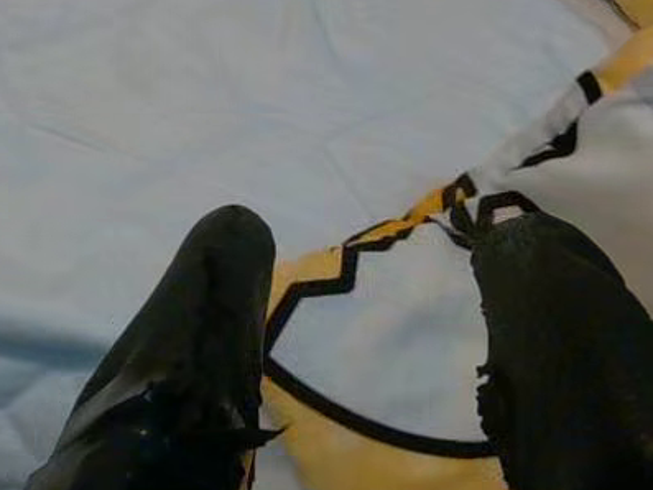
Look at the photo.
Please tell me the depth of point (x=107, y=33) as seen from the camera.
a: 116 mm
b: 210 mm
c: 64 mm
d: 379 mm
-> d
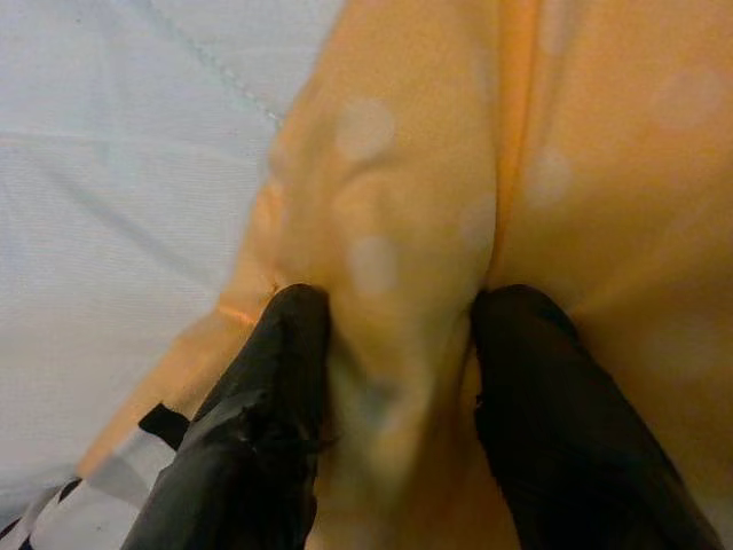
Please tell me the depth of point (x=129, y=77) as seen from the camera.
a: 51 mm
b: 107 mm
-> b
